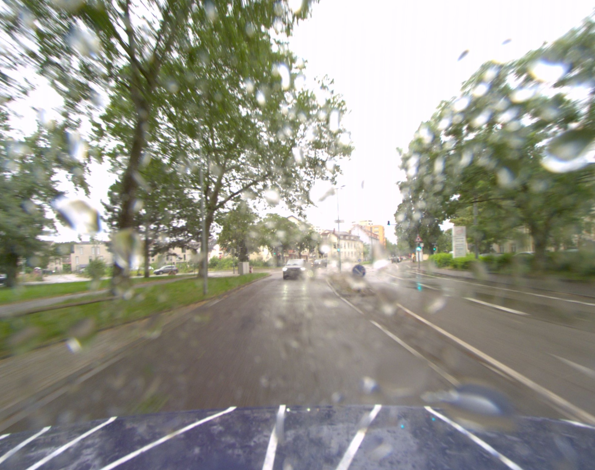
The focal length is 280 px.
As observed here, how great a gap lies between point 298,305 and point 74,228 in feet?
111

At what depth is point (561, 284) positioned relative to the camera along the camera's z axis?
14475 mm

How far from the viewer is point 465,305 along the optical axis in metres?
9.90

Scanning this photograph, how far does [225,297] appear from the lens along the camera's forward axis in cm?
1227

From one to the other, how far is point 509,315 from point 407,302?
3155mm

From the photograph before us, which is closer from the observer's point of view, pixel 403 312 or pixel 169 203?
pixel 403 312

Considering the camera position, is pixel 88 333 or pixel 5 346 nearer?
pixel 5 346

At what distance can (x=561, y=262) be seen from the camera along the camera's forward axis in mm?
16349

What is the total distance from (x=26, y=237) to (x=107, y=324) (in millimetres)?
25911

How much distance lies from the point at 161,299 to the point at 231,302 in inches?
110

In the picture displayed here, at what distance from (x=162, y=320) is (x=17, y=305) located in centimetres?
770

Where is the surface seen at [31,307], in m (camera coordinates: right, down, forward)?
(-10.12, 2.72, 9.95)

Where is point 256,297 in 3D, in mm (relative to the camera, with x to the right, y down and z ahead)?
(-1868, 2812, 12412)

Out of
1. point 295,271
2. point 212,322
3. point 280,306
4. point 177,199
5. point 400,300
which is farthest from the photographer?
point 295,271

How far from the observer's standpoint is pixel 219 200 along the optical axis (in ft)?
72.5

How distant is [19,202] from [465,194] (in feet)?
115

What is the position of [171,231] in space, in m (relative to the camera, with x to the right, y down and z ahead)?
(-11.62, -0.24, 25.45)

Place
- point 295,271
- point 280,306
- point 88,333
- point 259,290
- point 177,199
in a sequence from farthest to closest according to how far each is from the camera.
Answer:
point 295,271 > point 177,199 > point 259,290 > point 280,306 > point 88,333

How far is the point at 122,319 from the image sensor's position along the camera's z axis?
23.2ft

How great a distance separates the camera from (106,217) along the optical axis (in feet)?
78.3

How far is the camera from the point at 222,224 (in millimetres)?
25860

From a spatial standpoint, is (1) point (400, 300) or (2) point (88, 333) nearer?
(2) point (88, 333)

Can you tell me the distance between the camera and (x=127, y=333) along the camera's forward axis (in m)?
6.43
